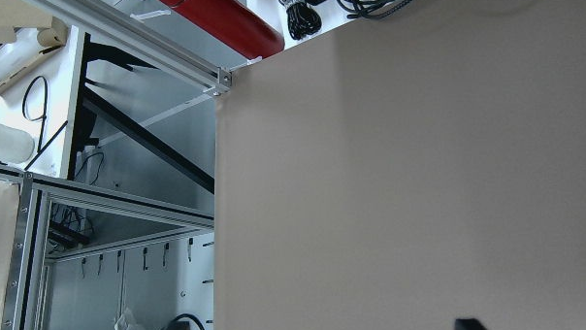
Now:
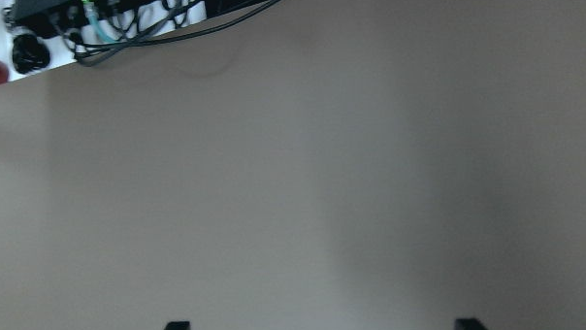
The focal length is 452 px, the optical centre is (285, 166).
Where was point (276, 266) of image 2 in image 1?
out of view
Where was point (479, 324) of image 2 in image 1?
on the gripper
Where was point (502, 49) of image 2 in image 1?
out of view
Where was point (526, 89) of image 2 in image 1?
out of view
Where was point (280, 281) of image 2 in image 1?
out of view
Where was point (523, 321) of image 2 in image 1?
out of view
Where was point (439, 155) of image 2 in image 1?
out of view
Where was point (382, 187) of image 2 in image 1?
out of view
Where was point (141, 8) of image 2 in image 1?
out of view
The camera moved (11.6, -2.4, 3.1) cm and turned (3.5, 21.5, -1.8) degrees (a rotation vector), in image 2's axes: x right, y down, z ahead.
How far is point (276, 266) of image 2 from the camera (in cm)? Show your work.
Match in image 1: out of view, so can't triangulate
Depth by eye ~ 39.9 cm
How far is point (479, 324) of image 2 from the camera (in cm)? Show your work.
Match in image 1: it moves with the camera, so can't triangulate
Depth by eye ~ 12.7 cm
